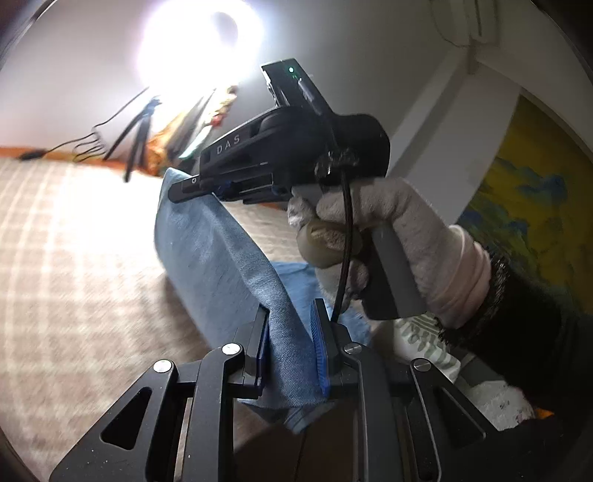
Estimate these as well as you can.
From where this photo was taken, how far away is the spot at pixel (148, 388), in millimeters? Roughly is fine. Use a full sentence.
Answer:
The spot at pixel (148, 388) has a depth from the camera of 52 millimetres.
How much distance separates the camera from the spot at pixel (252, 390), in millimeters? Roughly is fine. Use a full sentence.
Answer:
The spot at pixel (252, 390) is at a depth of 66 millimetres.
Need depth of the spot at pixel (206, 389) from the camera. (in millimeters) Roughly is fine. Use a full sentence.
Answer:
The camera's distance to the spot at pixel (206, 389) comes out to 57 millimetres.
